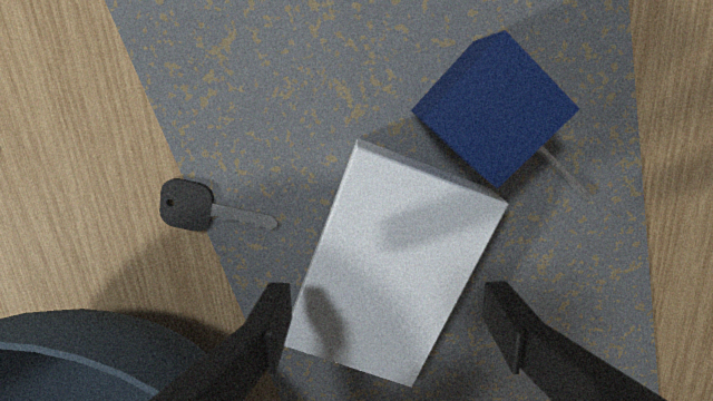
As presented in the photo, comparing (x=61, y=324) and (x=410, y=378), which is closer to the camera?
(x=61, y=324)

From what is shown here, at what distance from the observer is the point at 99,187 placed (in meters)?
0.190

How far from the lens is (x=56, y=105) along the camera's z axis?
0.179 metres

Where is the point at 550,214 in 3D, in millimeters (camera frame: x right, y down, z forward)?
(96, 7, 189)

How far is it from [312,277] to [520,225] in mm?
106

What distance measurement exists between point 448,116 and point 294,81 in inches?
2.91

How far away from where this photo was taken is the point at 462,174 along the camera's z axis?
18.3 cm

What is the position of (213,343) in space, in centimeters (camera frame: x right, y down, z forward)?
(-8.1, 8.1, 21.7)

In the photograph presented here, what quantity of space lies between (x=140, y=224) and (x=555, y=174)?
8.16 inches

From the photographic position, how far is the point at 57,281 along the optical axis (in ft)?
0.679

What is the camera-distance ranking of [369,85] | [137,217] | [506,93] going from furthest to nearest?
[137,217]
[369,85]
[506,93]

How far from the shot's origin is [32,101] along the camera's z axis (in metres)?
0.178

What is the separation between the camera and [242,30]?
16.6cm

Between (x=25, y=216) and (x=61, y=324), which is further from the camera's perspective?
(x=25, y=216)

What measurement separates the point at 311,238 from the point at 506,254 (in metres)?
0.100

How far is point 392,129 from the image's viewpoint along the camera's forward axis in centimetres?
17.8

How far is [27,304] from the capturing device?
21.2cm
